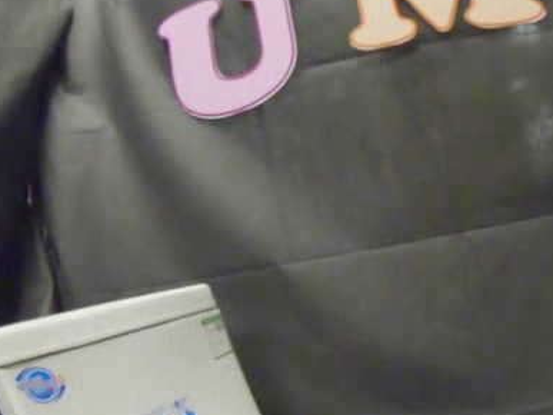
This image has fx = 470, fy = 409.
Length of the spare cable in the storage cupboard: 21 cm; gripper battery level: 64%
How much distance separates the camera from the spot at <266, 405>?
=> approx. 0.772 m
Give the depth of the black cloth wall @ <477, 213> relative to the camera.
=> approx. 0.705 m
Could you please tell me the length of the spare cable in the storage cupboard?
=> It is 21 cm.
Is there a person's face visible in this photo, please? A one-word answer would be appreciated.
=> No
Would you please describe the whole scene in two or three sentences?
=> A dark, creased sheet of material hangs across most of the view, with colourful cut-out letters in purple and orange along the top. In the lower left is a pale, box-like object with a rim along its top, a round blue sticker and other markings on its front.
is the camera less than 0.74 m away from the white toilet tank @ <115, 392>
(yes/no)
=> yes
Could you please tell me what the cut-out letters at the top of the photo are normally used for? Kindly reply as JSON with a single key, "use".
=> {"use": "decorating a wall or display and spelling out words"}
